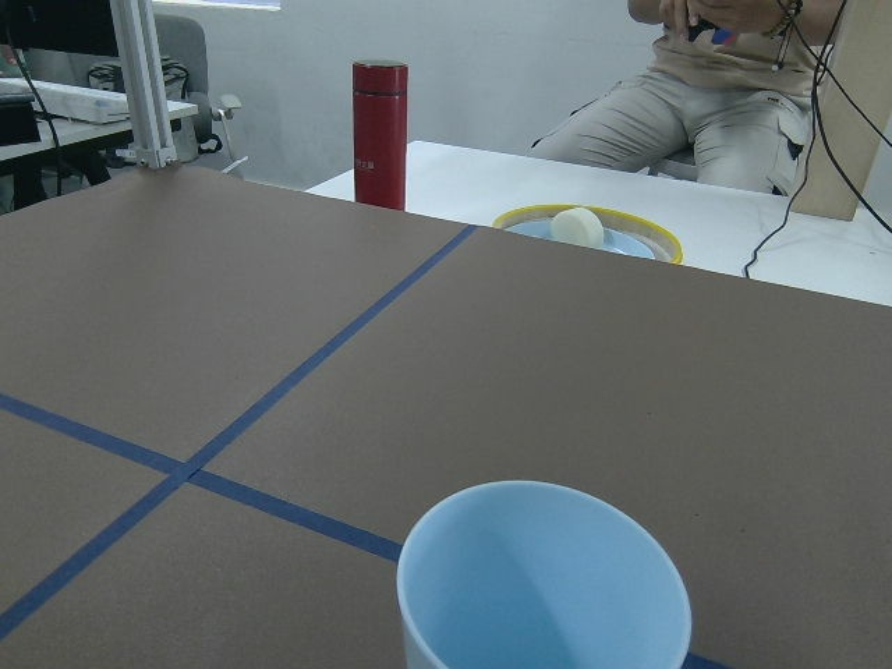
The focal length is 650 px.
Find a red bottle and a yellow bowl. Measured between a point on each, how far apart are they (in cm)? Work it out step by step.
Red bottle: at (379, 133), depth: about 75.6 cm
Yellow bowl: at (644, 234), depth: about 79.1 cm
Difference in the image plane: about 33.9 cm
Depth difference = 79.1 - 75.6 = 3.5 cm
Distance = sqrt(difference in the image plane^2 + depth difference^2) = sqrt(33.9^2 + 3.5^2) = 34.1 cm
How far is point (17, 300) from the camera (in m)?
0.475
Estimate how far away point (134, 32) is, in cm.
67.6
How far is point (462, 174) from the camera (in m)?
1.162
